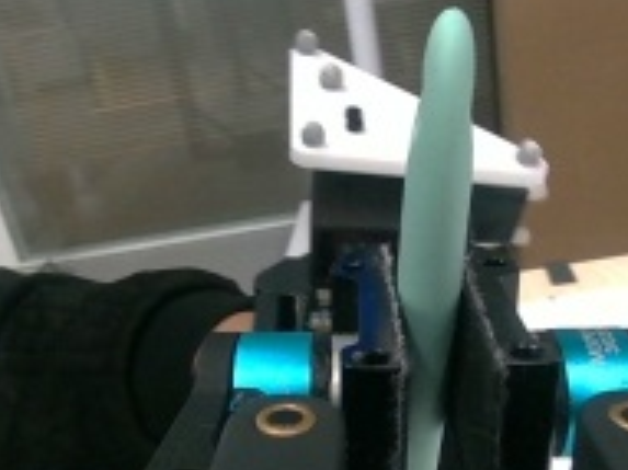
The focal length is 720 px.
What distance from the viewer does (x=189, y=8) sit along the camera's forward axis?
95.42 inches

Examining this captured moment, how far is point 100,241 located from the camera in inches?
106.53

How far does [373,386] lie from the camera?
7.7 cm

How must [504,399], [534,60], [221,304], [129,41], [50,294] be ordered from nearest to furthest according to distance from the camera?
[504,399]
[221,304]
[50,294]
[534,60]
[129,41]

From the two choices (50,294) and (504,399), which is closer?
(504,399)

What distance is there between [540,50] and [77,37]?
1.53 m

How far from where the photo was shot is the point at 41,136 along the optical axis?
101.35 inches

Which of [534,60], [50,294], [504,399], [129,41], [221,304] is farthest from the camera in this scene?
[129,41]

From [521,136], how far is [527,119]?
44 mm

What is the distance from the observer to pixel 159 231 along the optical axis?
268.6cm

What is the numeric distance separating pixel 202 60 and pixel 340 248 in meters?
2.40

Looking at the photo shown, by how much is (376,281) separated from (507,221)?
4.13 inches

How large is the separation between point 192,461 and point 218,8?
2.49m

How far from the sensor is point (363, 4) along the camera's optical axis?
2018 millimetres

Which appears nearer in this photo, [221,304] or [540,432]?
[540,432]

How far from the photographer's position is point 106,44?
2.47m

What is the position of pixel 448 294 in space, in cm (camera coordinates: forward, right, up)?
(9.4, 1.8, -0.8)

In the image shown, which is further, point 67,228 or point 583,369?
point 67,228

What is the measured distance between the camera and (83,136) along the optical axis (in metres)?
2.57

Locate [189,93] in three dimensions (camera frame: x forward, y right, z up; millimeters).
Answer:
(2515, -427, 484)

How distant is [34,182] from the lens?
2631mm

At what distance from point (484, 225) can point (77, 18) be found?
249.7 cm

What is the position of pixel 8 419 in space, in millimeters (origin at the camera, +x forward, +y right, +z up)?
(330, -141, -85)
